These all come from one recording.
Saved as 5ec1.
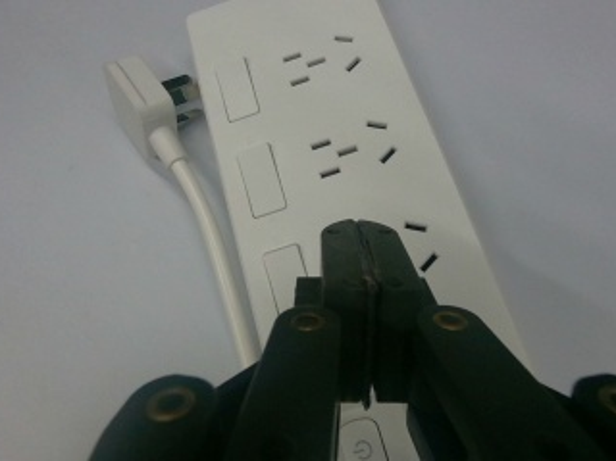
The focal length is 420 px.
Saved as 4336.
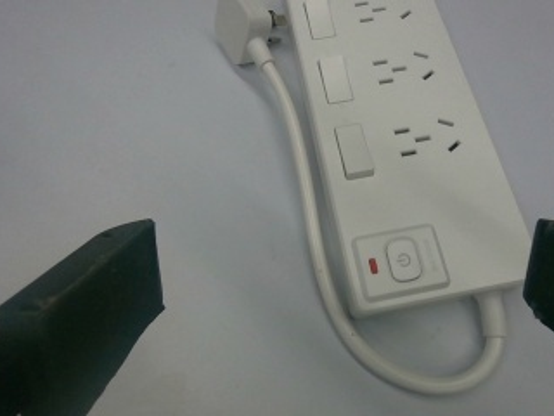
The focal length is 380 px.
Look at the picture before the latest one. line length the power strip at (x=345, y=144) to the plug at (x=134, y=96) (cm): 8.9
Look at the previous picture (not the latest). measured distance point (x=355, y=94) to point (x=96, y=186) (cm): 13.2
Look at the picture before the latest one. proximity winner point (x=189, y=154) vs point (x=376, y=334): point (x=376, y=334)
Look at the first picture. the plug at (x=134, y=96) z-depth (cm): 17.2
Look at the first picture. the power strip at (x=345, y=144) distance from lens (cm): 16.3
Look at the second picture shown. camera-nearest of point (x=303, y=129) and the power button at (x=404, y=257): power button at (x=404, y=257)
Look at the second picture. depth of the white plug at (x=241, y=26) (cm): 21.5
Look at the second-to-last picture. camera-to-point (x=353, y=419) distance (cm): 13.4
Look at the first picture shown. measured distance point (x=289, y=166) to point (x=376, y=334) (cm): 9.8
